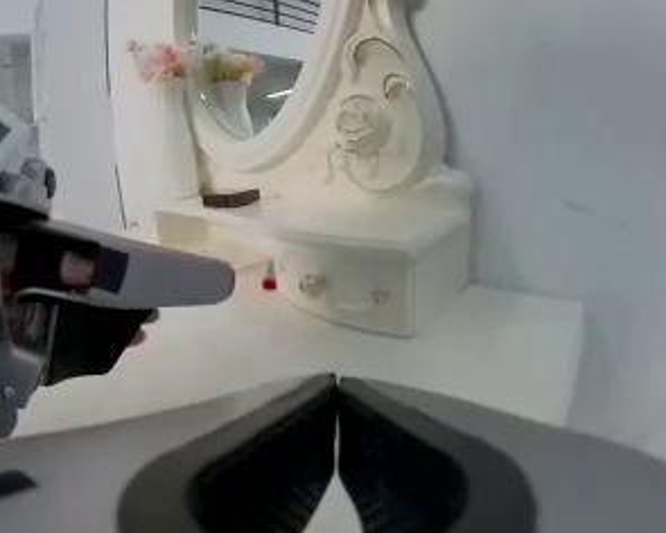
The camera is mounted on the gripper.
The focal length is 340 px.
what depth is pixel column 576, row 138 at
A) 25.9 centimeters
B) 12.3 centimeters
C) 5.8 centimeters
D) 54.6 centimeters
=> A
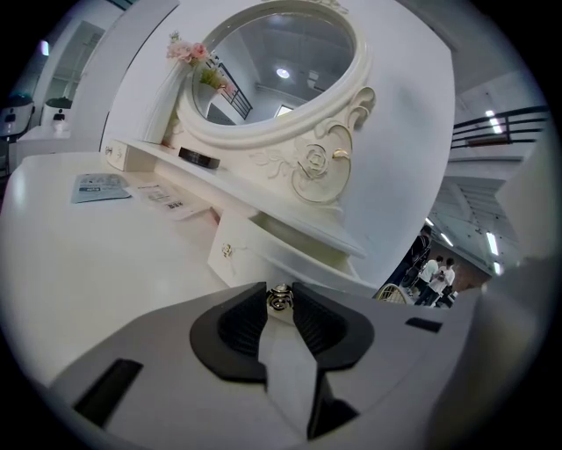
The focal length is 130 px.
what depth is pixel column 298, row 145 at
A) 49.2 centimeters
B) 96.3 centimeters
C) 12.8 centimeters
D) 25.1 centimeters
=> D
